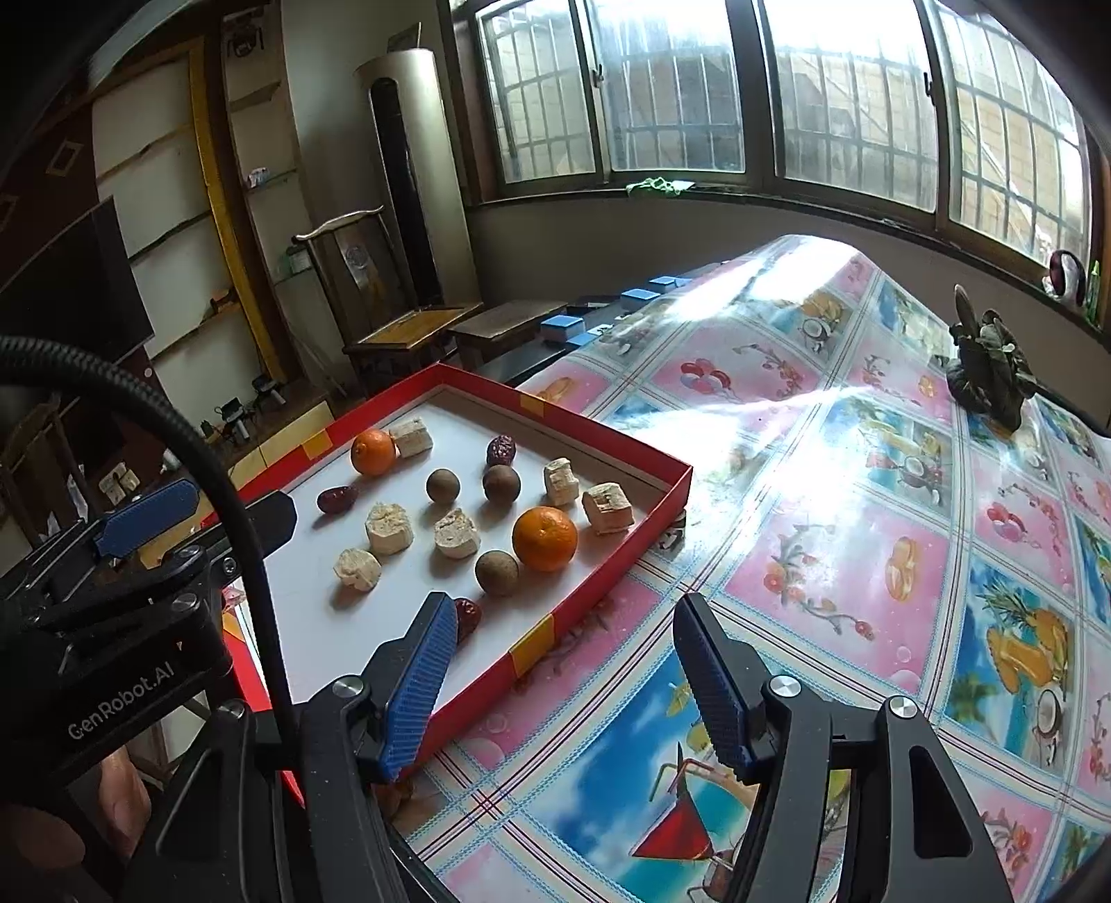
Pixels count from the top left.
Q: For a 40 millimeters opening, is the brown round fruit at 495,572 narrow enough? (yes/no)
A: Yes
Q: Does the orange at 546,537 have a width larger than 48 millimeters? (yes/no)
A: No
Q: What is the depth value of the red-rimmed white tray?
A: 206 millimeters from the camera.
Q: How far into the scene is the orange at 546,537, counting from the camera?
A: That's 210 millimeters.
